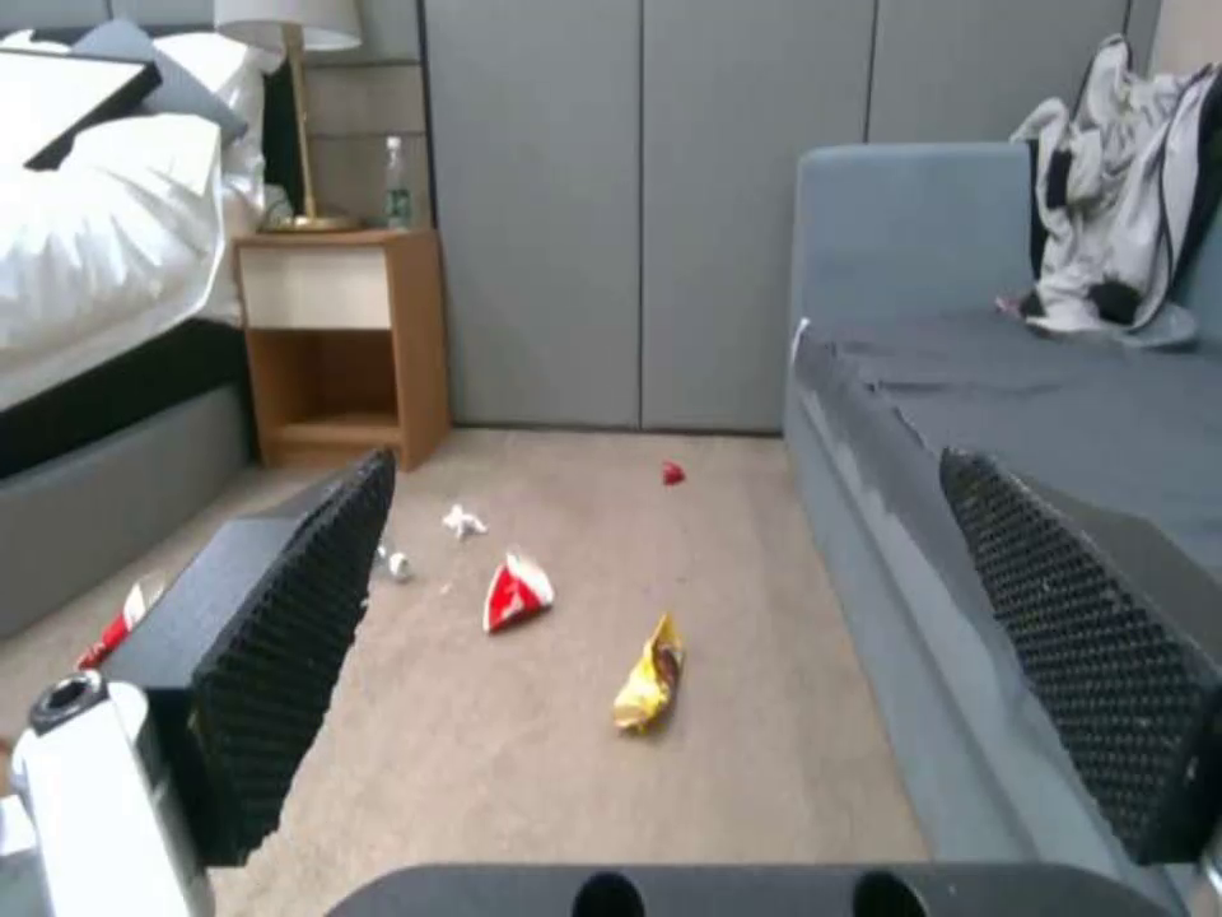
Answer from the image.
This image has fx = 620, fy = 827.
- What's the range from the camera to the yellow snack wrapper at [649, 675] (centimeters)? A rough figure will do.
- 82 cm, roughly.
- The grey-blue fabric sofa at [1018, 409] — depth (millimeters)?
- Roughly 756 mm.
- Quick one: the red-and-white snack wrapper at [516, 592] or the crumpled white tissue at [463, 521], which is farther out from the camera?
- I'd go with the crumpled white tissue.
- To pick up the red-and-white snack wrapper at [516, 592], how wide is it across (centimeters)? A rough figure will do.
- Close to 10 cm.
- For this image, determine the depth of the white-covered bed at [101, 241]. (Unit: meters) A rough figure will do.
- The depth is 1.06 m.
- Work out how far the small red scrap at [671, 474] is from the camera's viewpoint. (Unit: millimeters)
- 1404 mm.
